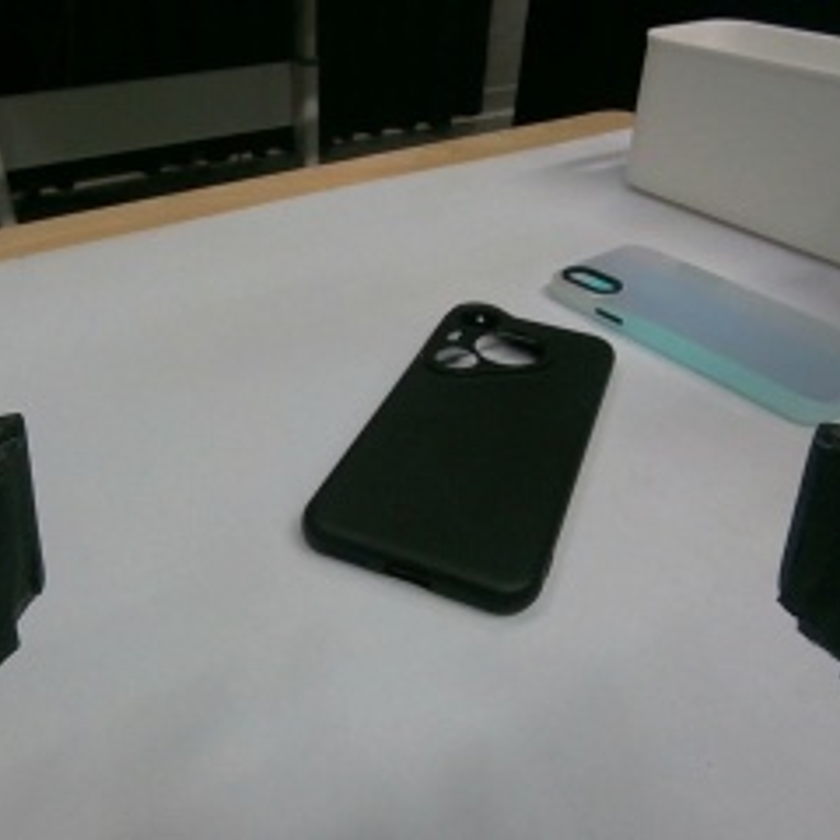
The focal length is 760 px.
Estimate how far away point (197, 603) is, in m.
0.223
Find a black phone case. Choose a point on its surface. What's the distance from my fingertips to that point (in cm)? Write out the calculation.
Where the fingertips would meet: at (408, 464), depth ≈ 11.2 cm
Black phone case: at (446, 495), depth ≈ 24.8 cm
Ahead = object depth − fingertip depth = 24.8 − 11.2 = 13.6 cm
Right of the fingertips ≈ 2.5 cm
Down from the fingertips ≈ 1.8 cm
Straight-line distance = √(ahead² + right² + down²) = √(13.6² + 2.5² + 1.8²) = 13.9 cm
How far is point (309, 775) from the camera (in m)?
0.182
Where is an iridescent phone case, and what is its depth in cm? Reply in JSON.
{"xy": [810, 372], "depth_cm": 32.5}
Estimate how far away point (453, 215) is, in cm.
46.8
